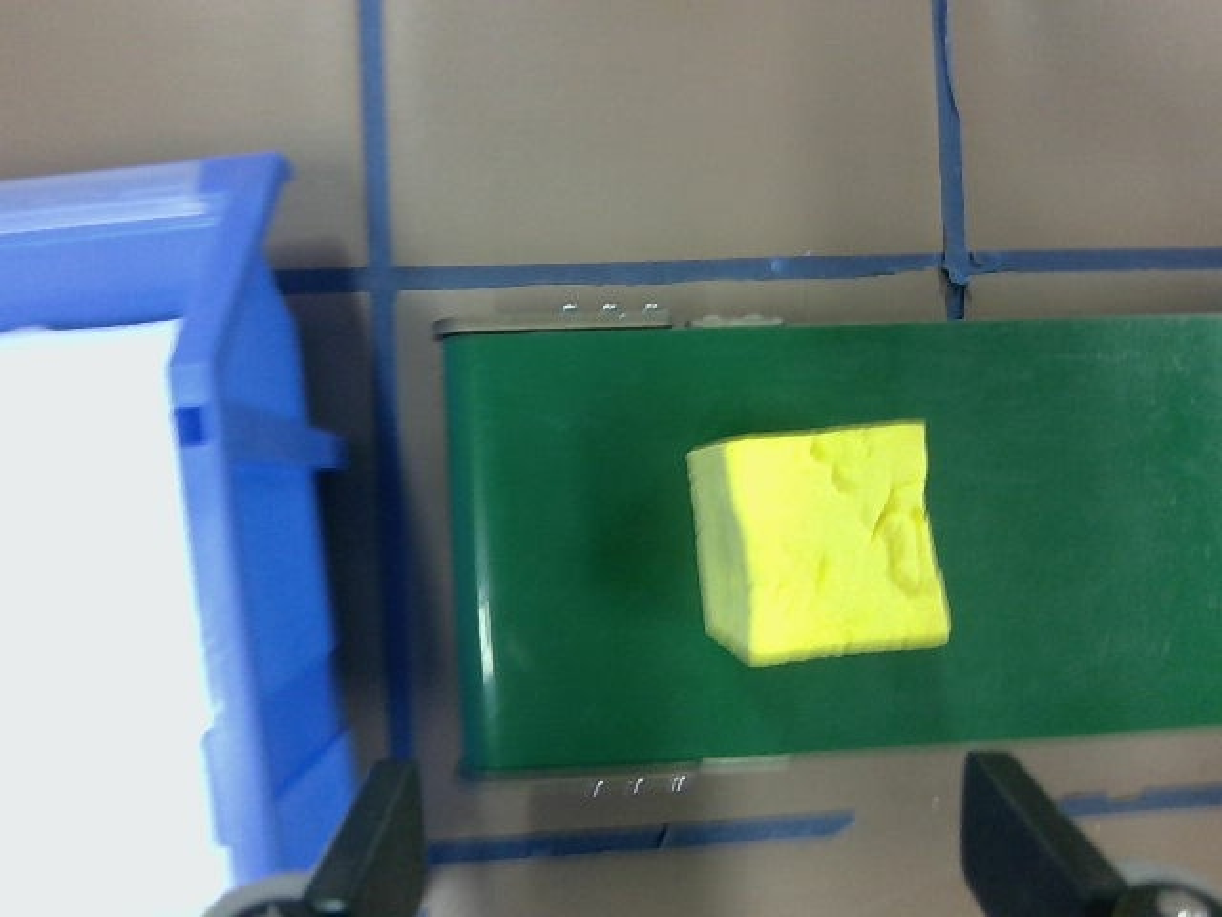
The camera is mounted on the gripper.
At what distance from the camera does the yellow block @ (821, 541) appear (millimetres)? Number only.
255
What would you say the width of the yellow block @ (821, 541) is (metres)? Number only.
0.073
